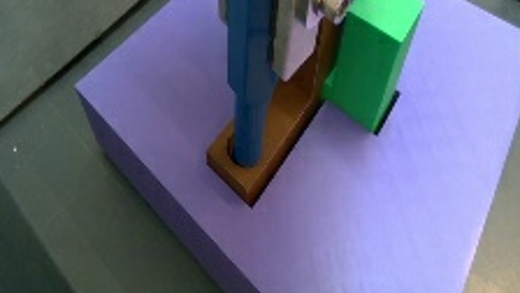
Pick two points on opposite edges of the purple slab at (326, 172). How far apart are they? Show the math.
True size ≈ 23.9 cm
Endpoints: (212, 273), (498, 21)
Size in the image = √((498 - 212)² + (273 - 21)²) = 381 px
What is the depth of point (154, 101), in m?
0.231
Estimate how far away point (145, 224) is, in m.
0.247
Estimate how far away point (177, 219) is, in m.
0.216
